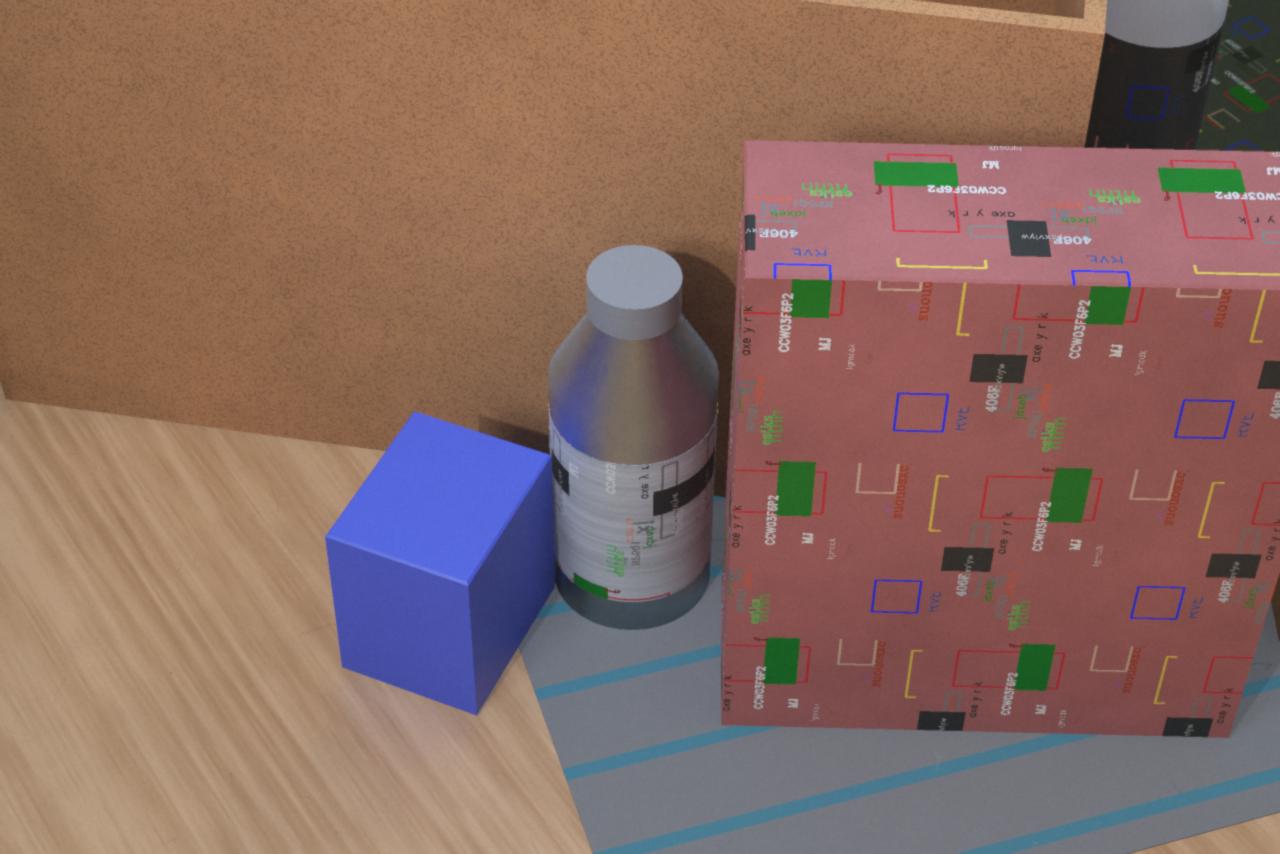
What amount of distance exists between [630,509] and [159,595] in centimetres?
17.7

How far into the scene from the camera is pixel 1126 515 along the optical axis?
706 mm

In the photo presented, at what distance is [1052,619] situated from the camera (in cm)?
74.1

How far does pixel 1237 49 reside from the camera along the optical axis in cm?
253.2

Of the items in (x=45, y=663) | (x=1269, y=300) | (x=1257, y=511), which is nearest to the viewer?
(x=1269, y=300)

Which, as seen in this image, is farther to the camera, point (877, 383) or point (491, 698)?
point (491, 698)

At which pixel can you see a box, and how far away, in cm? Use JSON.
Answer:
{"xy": [443, 561], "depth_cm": 74.5}

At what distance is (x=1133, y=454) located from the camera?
2.254 ft

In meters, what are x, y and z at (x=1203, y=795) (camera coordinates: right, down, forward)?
(0.183, 0.120, 0.767)

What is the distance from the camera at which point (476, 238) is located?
789mm

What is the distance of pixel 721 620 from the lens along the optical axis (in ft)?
2.665

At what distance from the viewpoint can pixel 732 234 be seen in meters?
0.768

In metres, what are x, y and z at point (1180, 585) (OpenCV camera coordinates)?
(0.167, 0.049, 0.728)

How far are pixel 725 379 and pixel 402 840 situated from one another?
0.632 ft

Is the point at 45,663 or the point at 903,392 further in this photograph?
the point at 45,663

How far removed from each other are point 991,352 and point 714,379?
0.125m

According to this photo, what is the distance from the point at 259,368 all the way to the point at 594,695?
0.176m

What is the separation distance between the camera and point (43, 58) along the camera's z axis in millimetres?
767
